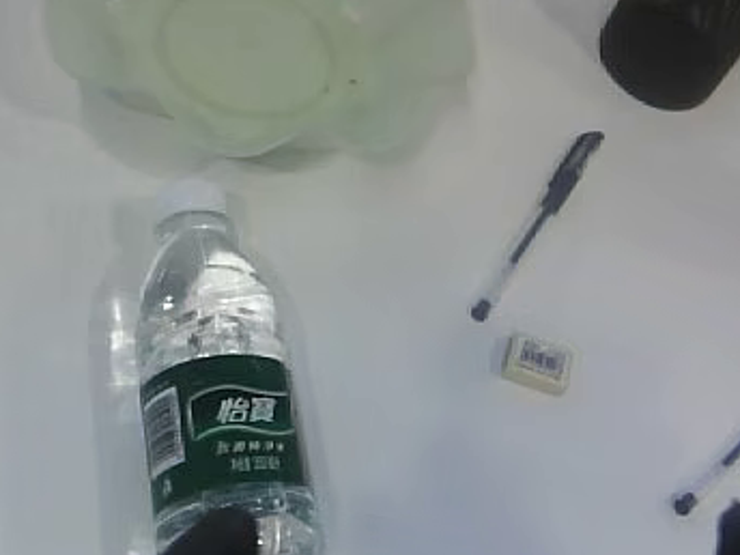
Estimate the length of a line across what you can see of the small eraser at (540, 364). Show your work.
Real span ≈ 3.2 cm
Endpoints: (507, 355), (569, 373)
Span in pixels = √((569 - 507)² + (373 - 355)²) = 65 px
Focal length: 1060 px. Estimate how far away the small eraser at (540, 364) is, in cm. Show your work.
Distance = focal length × real span / span in pixels = 1060 × 3.2 / 65 = 52.2 cm
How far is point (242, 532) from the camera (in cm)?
11.0
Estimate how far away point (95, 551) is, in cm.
41.8
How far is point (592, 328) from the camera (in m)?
0.545
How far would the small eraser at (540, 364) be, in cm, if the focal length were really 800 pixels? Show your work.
Distance = focal length × real span / span in pixels = 800 × 3.2 / 65 = 39.4 cm
